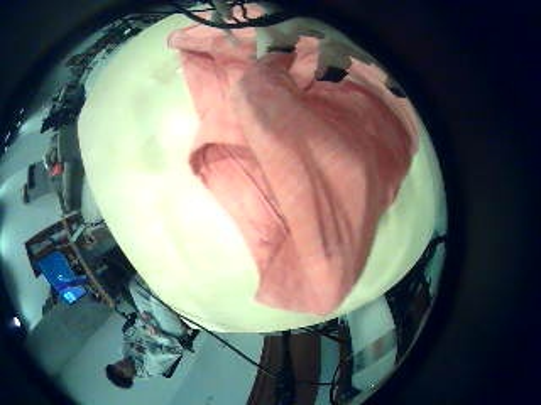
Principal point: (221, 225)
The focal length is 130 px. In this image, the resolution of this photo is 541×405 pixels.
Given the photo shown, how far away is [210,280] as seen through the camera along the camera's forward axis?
6.76 inches

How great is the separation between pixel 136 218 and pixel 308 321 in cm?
32.8

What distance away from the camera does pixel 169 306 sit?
0.273 meters

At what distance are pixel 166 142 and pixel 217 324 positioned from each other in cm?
33.4

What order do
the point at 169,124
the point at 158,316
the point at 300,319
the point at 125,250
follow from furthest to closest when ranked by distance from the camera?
the point at 158,316 > the point at 125,250 > the point at 300,319 > the point at 169,124

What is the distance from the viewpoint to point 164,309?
0.758 m

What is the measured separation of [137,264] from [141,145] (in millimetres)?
232

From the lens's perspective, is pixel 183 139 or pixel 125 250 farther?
pixel 125 250

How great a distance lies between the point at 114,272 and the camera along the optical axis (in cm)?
130.1

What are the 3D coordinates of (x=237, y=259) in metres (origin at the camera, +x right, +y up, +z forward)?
(0.019, -0.039, 0.140)

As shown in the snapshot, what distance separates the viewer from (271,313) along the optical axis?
0.161 m

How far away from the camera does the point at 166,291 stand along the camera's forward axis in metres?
0.237

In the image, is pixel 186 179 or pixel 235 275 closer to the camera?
pixel 186 179

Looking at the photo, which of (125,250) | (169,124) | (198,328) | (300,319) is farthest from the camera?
(198,328)

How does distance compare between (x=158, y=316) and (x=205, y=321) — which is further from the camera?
(x=158, y=316)

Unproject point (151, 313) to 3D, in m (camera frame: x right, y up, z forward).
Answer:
(-0.612, -0.778, 0.873)

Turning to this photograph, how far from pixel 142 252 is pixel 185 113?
0.224m

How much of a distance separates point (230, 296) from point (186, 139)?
0.677 ft

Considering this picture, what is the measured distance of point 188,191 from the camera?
0.127 m

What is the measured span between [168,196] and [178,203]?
0.052 feet

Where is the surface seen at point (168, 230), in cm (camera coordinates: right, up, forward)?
(-7.0, -0.8, 16.0)

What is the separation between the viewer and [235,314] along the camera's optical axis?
0.190 m

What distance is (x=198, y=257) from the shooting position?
0.160m
